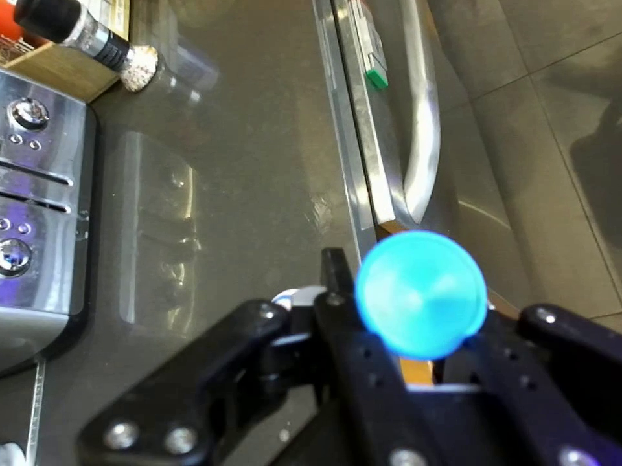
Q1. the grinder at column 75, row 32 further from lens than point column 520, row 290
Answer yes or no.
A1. no

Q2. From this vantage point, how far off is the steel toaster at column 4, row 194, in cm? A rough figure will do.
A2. approx. 46 cm

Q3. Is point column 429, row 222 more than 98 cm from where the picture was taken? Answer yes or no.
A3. no

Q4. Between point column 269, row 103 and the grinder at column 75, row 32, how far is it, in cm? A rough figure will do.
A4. approx. 24 cm

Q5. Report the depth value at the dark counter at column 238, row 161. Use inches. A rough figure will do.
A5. approx. 17 in

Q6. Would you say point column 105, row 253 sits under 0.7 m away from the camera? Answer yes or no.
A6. yes

